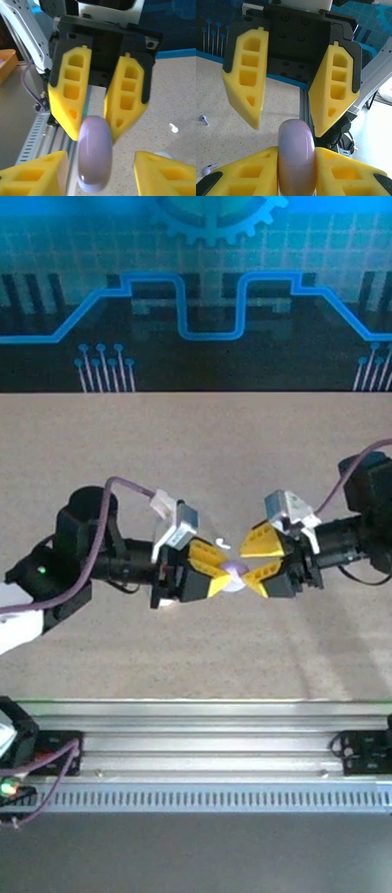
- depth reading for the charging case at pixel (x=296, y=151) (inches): 3.0
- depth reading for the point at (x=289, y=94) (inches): 24.7
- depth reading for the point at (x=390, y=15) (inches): 22.6
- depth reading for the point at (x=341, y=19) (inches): 5.2
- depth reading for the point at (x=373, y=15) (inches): 22.7
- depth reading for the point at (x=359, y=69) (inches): 4.5
